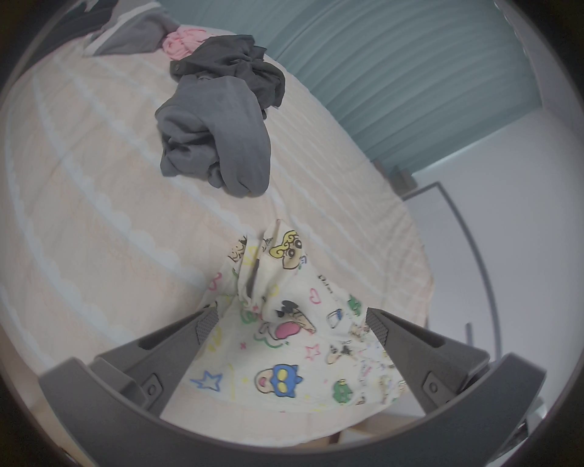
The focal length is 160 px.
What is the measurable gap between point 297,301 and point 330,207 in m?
0.24

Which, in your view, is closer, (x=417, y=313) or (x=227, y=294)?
(x=227, y=294)

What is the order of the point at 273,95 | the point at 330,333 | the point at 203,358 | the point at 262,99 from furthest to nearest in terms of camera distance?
the point at 273,95 → the point at 262,99 → the point at 330,333 → the point at 203,358

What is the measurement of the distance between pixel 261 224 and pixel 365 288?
280mm

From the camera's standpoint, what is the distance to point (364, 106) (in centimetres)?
105.3

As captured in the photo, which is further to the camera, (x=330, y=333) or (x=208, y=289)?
(x=330, y=333)

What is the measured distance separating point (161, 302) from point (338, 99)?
1.62m

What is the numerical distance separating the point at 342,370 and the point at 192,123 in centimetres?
37.1

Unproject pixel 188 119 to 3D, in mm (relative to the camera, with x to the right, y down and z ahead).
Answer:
(-100, -111, 116)

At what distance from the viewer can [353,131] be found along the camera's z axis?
1.27 meters

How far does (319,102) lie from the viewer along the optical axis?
0.86 meters

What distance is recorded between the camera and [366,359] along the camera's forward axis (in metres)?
0.22

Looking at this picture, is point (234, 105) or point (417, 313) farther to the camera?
point (417, 313)

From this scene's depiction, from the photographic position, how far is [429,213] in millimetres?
1030

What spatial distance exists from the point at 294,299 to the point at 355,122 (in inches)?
63.03

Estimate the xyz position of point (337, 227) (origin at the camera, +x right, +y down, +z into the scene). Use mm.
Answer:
(98, -13, 334)

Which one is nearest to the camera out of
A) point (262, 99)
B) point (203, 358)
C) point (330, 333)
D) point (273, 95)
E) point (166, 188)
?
point (203, 358)

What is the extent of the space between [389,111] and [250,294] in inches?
66.11

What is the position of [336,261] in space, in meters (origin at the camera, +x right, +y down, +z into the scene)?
(0.083, 0.051, 0.287)

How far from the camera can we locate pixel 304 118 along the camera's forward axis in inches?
19.78

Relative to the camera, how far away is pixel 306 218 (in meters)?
0.27

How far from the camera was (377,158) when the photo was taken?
4.713ft

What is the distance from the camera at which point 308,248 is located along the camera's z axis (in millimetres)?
247
